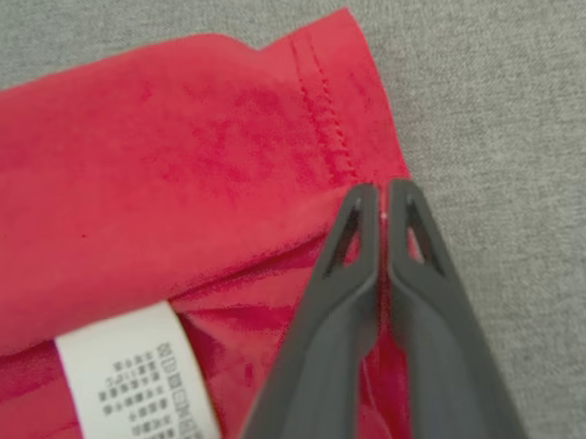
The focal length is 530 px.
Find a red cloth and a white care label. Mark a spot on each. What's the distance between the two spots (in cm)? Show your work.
Red cloth: pixel (128, 184), depth ≈ 12.2 cm
White care label: pixel (146, 417), depth ≈ 10.5 cm
Gap across the image ≈ 4.7 cm
Depth gap = 12.2 - 10.5 = 1.7 cm
Total distance = √(gap across the image² + depth gap²) = √(4.7² + 1.7²) = 5.0 cm
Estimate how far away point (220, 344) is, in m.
0.112
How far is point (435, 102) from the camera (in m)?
0.141
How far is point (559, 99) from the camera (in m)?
0.138
